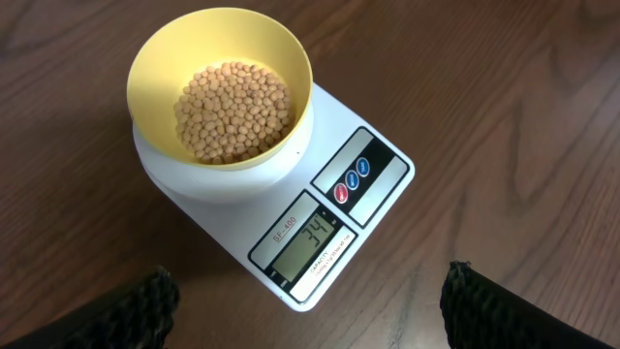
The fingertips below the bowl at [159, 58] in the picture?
Yes.

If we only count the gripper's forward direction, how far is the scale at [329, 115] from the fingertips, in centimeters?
19.1 centimeters.

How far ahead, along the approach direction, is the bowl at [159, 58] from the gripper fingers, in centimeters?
16.2 centimeters.

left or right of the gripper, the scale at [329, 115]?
Right.

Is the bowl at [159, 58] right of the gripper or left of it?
Left.

